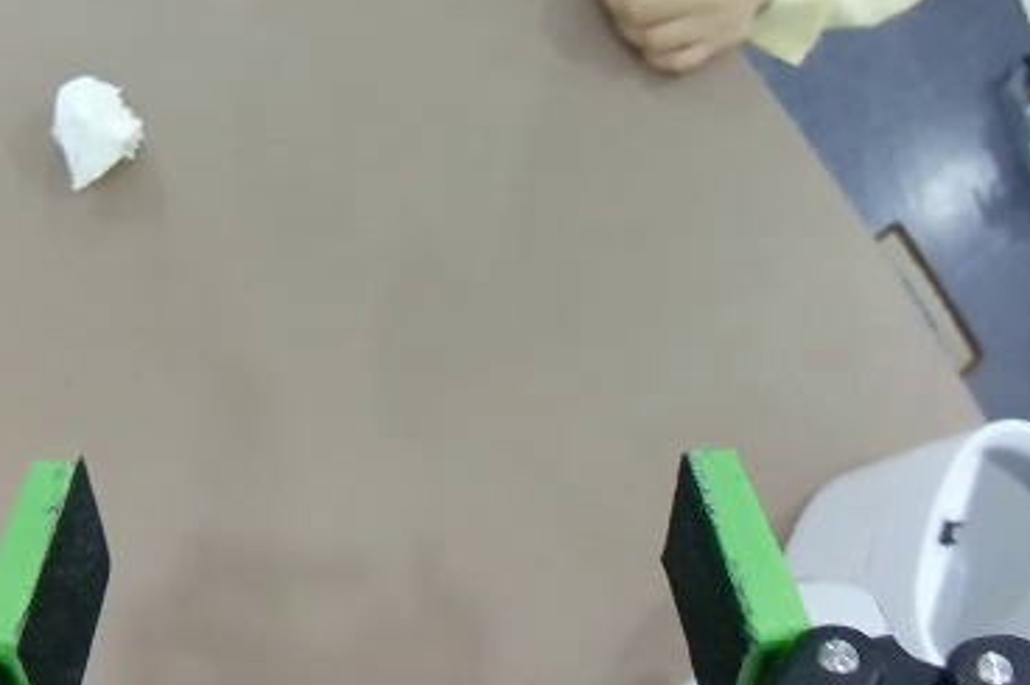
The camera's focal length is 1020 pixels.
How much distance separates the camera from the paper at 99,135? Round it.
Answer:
approximately 50 cm
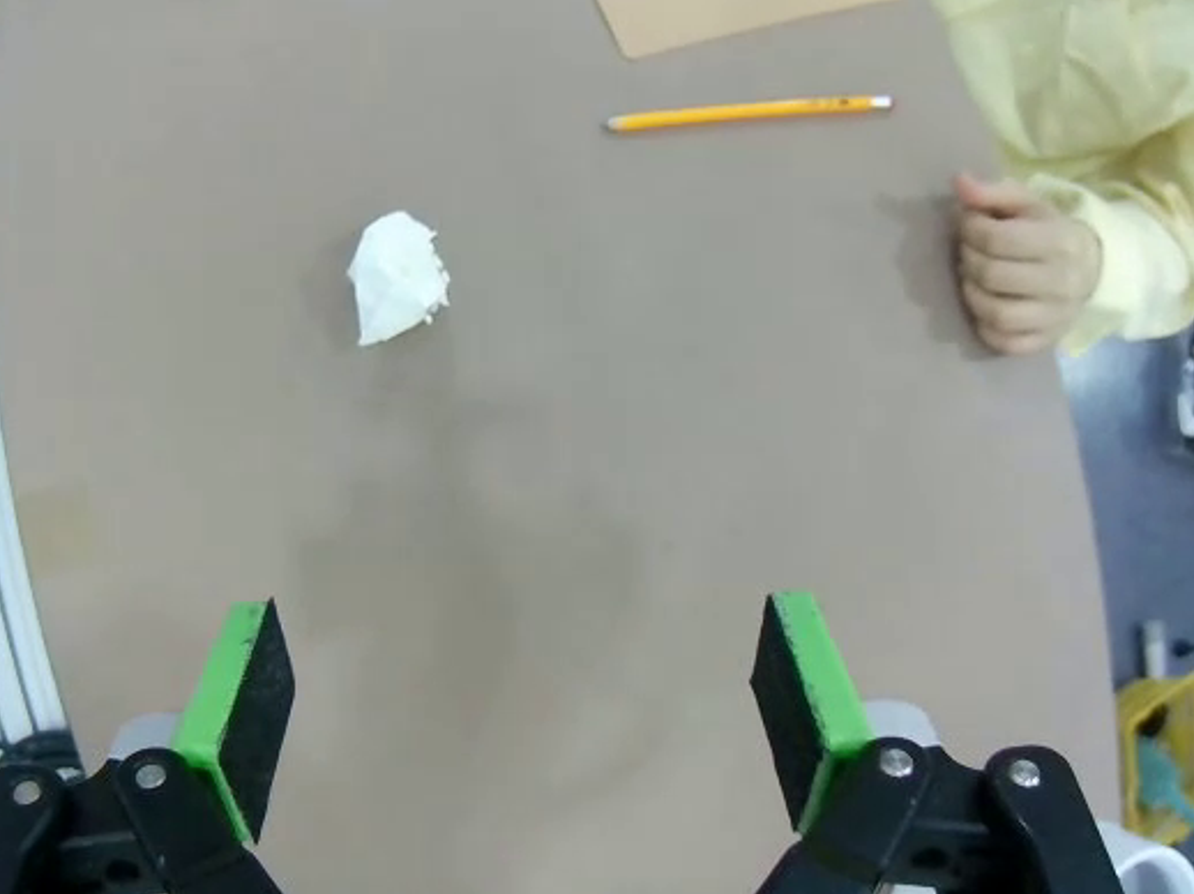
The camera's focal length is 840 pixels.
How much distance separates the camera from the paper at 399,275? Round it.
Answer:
approximately 37 cm
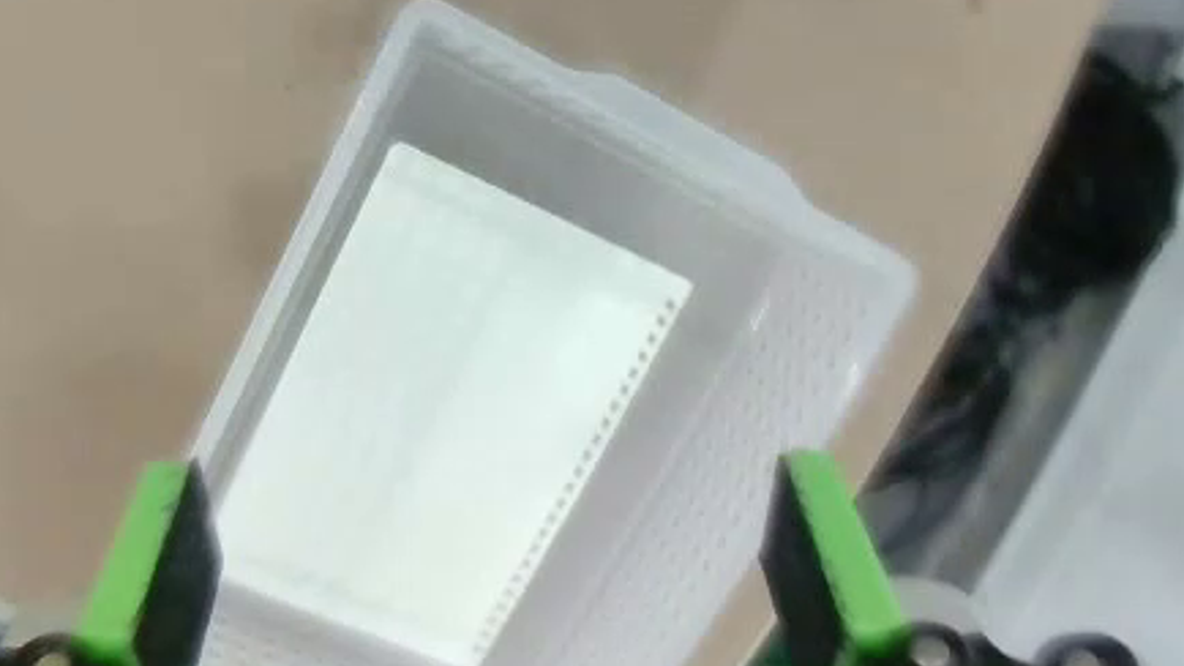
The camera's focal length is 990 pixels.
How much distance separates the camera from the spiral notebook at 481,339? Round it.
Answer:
approximately 40 cm
